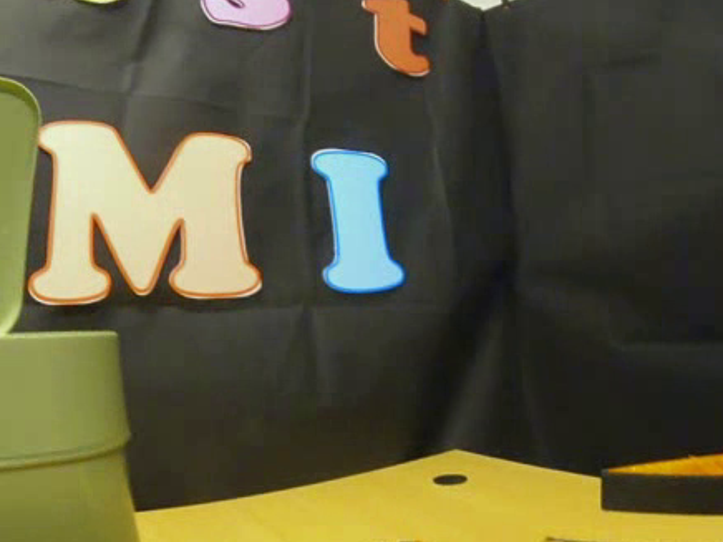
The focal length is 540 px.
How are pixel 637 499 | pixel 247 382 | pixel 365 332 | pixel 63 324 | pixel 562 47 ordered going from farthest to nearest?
pixel 562 47
pixel 365 332
pixel 247 382
pixel 63 324
pixel 637 499

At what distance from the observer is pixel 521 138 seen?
1177 millimetres

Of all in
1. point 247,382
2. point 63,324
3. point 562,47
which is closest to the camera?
point 63,324

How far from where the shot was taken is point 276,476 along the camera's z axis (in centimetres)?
80.2

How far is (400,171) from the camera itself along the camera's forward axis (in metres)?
1.050

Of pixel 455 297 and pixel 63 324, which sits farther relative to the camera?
pixel 455 297

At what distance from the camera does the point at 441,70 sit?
1.184 meters

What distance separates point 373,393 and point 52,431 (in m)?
0.812

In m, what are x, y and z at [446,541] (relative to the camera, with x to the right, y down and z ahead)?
(0.100, 0.368, 0.556)

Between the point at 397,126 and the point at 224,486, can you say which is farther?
the point at 397,126

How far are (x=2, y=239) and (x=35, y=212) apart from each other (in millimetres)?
414

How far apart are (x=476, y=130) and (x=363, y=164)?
0.373 m

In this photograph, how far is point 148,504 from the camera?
67.7 cm

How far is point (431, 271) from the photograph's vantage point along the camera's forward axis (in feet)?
3.443

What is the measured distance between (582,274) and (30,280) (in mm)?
989

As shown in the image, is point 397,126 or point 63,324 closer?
point 63,324

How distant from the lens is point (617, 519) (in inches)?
21.21

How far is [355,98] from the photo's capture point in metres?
1.022

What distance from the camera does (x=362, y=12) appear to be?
42.76 inches

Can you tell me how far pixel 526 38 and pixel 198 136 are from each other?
34.40 inches

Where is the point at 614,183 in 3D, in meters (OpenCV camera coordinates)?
(0.506, -0.211, 0.975)

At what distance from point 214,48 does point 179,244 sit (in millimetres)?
418

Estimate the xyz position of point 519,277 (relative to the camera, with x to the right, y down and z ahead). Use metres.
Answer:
(0.352, 0.014, 1.144)
